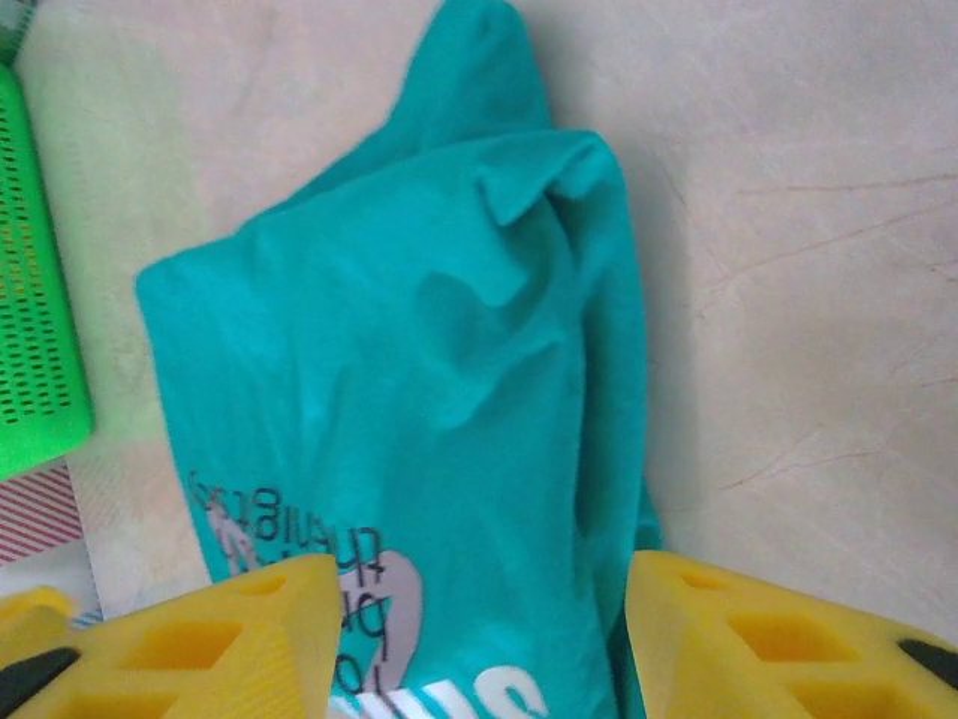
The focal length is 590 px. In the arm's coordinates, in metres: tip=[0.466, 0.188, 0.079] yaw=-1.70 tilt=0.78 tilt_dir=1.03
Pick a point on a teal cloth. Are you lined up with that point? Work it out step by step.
Teal cloth: at (400, 366)
Spot straight below the gripper: (628, 493)
Gap right in the image ~ -0.061 m
Gap up in the image ~ 0.023 m
Image right, in the arm's axes = (cos(yaw), sin(yaw)) = (cos(-1.70), sin(-1.70)) = (-0.129, -0.992)
Image up, in the arm's axes = (-sin(yaw), cos(yaw)) = (0.992, -0.129)
Move = gap right * image right + gap up * image up = -0.061 * (-0.129, -0.992) + 0.023 * (0.992, -0.129) = (0.031, 0.058) m
Goal = tip + move = (0.466, 0.188) + (0.031, 0.058) = (0.497, 0.246) m
Distance to move = sqrt(0.031**2 + 0.058**2) = 0.066 m
Lined up (within 0.02 m)? 0.066 >= 0.02, so no
